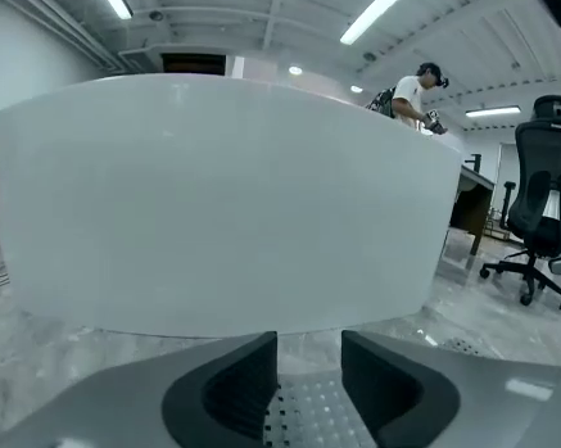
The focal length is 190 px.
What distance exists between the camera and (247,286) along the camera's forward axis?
16.90 inches

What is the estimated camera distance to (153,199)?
1.173 ft

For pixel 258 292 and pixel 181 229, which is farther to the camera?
pixel 258 292

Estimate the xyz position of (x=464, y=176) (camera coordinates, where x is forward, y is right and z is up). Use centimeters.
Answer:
(114.4, 146.6, 43.0)

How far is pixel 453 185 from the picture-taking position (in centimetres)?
46.2

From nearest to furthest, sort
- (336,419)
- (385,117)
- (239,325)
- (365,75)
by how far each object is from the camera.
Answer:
(336,419)
(385,117)
(239,325)
(365,75)

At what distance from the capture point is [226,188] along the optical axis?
1.230 ft

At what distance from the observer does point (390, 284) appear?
498mm

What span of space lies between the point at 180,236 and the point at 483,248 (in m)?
3.24

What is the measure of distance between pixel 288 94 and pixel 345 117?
0.13 meters

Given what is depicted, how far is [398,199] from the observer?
1.430ft

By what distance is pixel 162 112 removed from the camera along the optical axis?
0.33 metres

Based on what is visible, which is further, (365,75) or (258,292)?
(365,75)

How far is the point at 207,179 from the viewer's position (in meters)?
0.36

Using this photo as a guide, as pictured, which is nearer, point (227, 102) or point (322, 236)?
point (227, 102)

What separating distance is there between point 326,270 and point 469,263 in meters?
1.60

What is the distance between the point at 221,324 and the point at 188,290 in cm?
11.9

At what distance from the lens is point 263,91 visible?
34.3 centimetres

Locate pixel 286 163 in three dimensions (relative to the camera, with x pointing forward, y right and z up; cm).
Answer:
(38.1, 1.1, 12.0)

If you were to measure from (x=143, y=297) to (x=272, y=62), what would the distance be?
171.07 inches

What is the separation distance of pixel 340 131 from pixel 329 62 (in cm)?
415.6

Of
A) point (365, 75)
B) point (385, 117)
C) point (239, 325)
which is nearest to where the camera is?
point (385, 117)

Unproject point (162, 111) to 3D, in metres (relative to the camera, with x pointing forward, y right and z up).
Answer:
(0.324, -0.227, 0.212)
